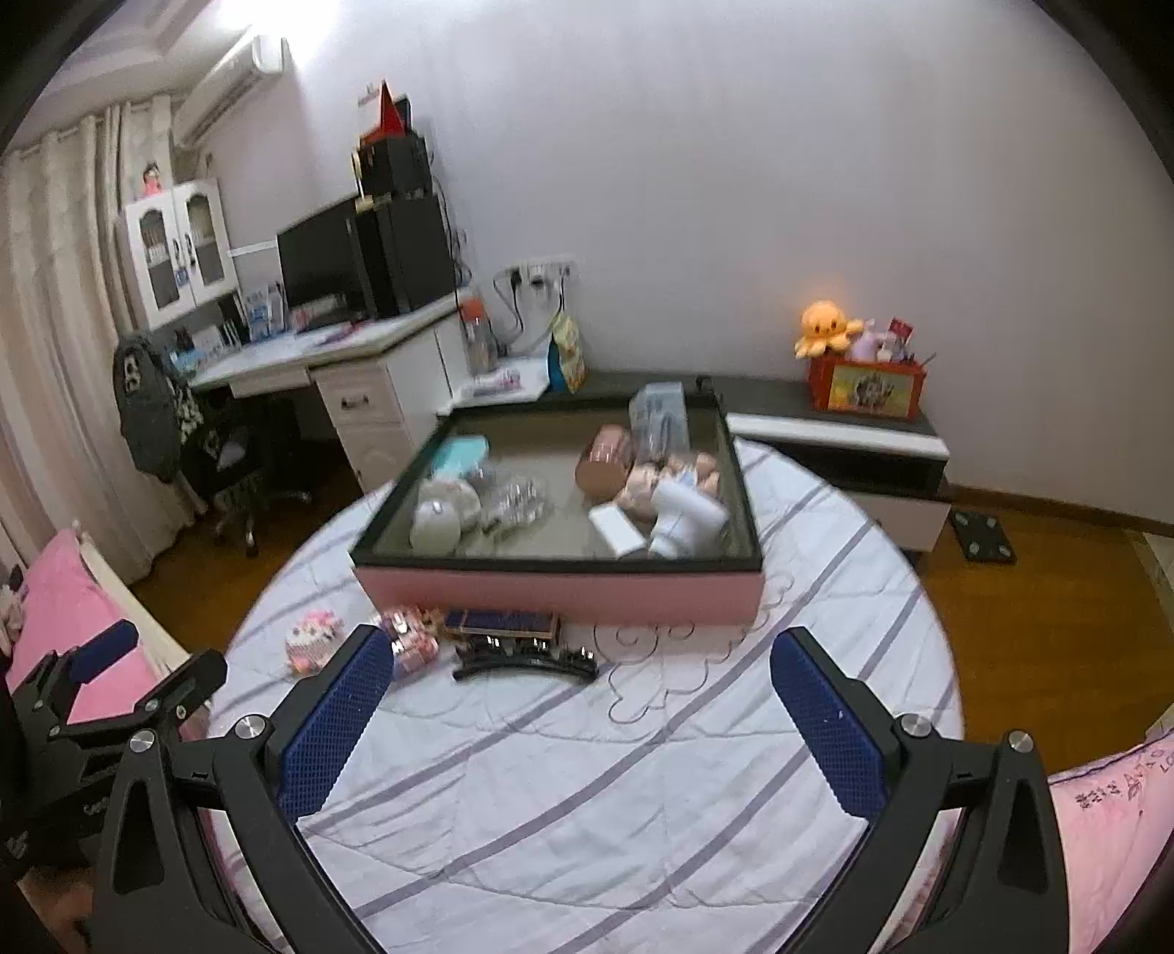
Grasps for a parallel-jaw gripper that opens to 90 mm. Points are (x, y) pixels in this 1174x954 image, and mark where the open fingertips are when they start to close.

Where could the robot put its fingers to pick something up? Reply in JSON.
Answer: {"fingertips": [[509, 481], [511, 539]]}

